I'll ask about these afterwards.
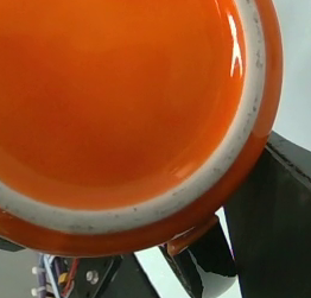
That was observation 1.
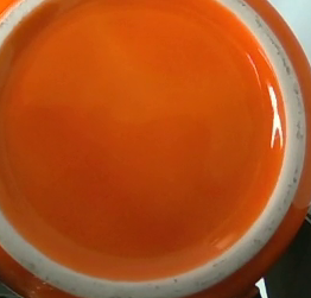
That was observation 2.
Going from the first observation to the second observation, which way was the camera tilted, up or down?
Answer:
Up.
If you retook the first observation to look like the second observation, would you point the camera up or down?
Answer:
Up.
